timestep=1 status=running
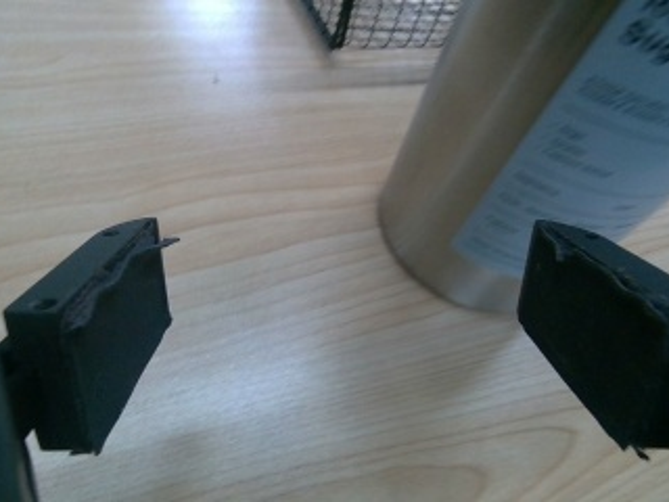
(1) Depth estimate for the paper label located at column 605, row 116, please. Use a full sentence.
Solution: The paper label located at column 605, row 116 has a depth from the camera of 110 millimeters.
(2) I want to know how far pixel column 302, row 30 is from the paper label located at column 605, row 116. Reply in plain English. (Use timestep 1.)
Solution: Straight-line distance, pixel column 302, row 30 to the paper label located at column 605, row 116: 218 millimeters.
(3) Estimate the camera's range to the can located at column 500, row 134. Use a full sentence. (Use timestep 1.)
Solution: From where the picture was taken, the can located at column 500, row 134 is about 128 millimeters away.
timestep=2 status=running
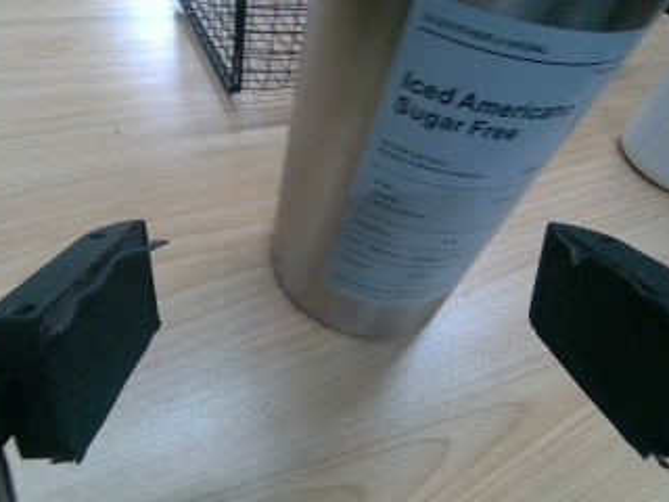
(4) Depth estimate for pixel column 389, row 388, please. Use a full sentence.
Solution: The depth at pixel column 389, row 388 is 186 millimeters.
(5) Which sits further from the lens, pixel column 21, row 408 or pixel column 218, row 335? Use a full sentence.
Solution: Between pixel column 218, row 335 and pixel column 21, row 408, the object deeper in the scene is pixel column 218, row 335.
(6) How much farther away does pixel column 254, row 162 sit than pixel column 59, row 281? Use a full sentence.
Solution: The front-to-back separation from pixel column 59, row 281 back to pixel column 254, row 162 is 181 millimeters.
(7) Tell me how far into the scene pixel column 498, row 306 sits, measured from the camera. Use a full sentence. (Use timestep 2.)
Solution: In camera coordinates, pixel column 498, row 306 has a depth of 223 millimeters.
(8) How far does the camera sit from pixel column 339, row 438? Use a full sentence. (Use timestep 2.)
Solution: Relative to the camera, pixel column 339, row 438 sits at a depth of 169 millimeters.
